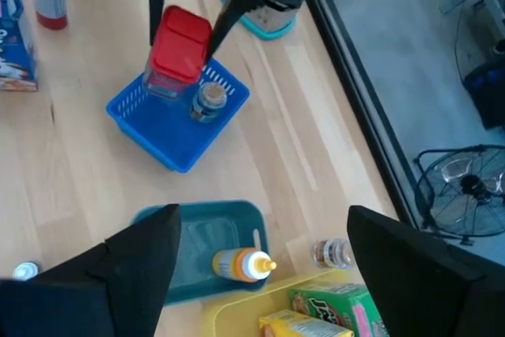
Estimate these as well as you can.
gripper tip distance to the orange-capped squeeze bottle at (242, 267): 22 cm
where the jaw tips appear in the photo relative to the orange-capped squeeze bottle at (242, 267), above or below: above
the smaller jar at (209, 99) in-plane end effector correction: left by 5 cm / up by 0 cm
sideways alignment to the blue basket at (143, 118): left by 14 cm
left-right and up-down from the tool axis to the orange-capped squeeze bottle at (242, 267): left by 1 cm / down by 15 cm
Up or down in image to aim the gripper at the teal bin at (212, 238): down
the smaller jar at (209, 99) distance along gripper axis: 29 cm
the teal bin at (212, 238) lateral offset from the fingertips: left by 4 cm
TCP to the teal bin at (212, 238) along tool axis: 24 cm
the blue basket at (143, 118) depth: 40 cm
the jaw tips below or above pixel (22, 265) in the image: above
